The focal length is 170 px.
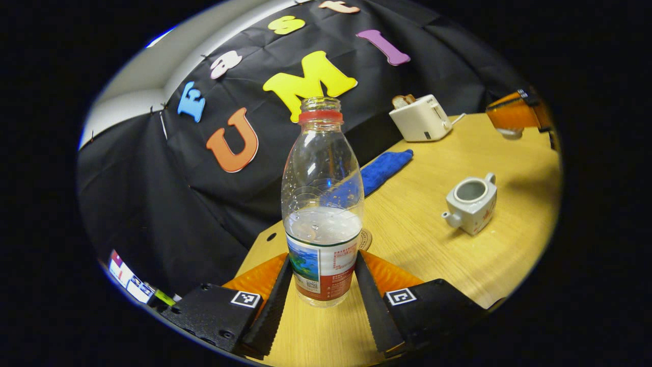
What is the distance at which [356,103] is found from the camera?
0.62 meters

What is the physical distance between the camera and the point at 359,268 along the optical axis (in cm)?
11.5

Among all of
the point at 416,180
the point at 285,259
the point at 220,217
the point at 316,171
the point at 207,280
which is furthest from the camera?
the point at 220,217

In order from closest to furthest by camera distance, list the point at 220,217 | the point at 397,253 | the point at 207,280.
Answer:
the point at 397,253, the point at 207,280, the point at 220,217

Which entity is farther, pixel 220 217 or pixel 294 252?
pixel 220 217

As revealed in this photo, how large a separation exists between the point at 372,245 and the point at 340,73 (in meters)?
0.75

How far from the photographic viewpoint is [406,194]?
0.34 metres

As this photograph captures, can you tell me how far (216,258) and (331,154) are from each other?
0.87m

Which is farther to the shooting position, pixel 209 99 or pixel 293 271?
pixel 209 99

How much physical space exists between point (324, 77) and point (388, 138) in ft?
1.41

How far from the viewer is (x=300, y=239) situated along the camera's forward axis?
10.2cm

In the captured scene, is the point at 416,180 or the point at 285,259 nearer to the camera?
the point at 285,259

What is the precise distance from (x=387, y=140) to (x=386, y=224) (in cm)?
54.3

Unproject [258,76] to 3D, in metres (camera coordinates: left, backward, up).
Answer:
(0.308, -0.536, 0.583)

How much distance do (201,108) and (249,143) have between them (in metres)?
0.43

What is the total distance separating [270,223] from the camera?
76.8 centimetres

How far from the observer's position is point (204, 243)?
1.980ft

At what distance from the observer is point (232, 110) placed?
1.978 ft

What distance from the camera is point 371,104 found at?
630 millimetres

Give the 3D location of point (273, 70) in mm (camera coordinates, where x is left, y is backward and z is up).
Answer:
(236, -527, 605)

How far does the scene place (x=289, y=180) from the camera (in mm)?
103

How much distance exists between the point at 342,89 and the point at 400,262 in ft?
2.32

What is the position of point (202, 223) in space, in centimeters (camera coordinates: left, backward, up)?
(63.5, -64.7, -21.2)
